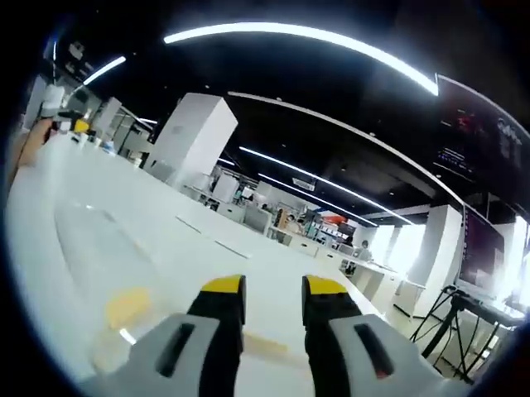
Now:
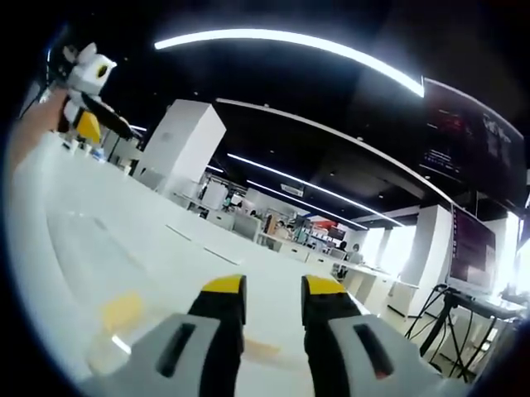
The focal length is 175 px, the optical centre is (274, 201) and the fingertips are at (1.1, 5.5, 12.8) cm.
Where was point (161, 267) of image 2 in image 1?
[169, 261]
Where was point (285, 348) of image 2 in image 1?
[291, 346]
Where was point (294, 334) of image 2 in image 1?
[297, 333]
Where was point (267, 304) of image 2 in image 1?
[270, 302]
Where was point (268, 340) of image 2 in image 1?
[274, 337]
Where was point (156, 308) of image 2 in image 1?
[163, 303]
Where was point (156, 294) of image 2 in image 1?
[162, 288]
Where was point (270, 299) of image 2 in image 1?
[273, 297]
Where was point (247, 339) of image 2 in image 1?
[251, 337]
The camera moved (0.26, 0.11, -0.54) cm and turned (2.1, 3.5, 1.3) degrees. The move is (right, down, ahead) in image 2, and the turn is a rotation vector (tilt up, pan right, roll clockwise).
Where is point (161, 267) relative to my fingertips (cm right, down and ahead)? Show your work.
Same point in image 1: (169, 261)
Lens distortion: too large to triangulate
Estimated depth ≈ 24.5 cm
Right of the camera ≈ -20.2 cm
Down from the camera ≈ 11.8 cm
Offset = (right, down, depth) - fingertips = (-20.2, 11.8, 24.5) - (1.1, 5.5, 12.8) = (-21.3, 6.3, 11.7) cm
Would closing now pinch that exact spot? no
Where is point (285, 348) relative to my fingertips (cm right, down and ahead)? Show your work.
Same point in image 1: (291, 346)
Lens distortion: too large to triangulate
Estimated depth ≈ 17.0 cm
Right of the camera ≈ 1.4 cm
Down from the camera ≈ 19.7 cm
Offset = (right, down, depth) - fingertips = (1.4, 19.7, 17.0) - (1.1, 5.5, 12.8) = (0.3, 14.2, 4.2) cm
Would closing now pinch that exact spot? no
